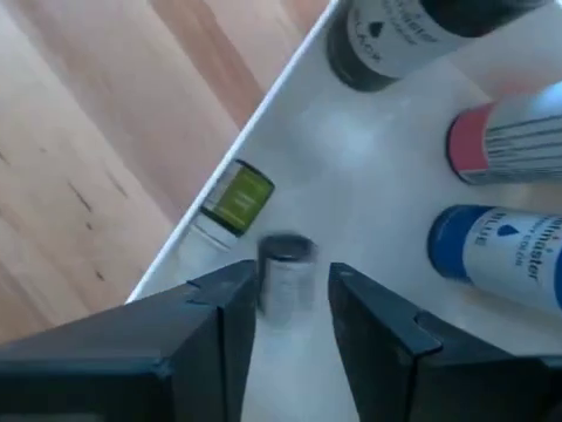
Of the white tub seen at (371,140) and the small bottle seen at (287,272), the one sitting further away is the white tub.
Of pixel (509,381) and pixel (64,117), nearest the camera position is pixel (509,381).
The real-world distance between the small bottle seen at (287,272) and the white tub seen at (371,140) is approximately 7 centimetres.
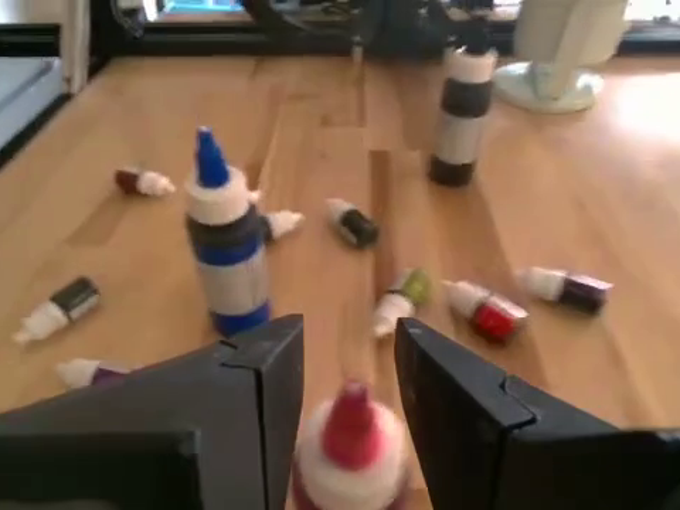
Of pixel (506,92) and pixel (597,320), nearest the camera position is pixel (597,320).
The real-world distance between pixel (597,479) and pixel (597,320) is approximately 26 centimetres.
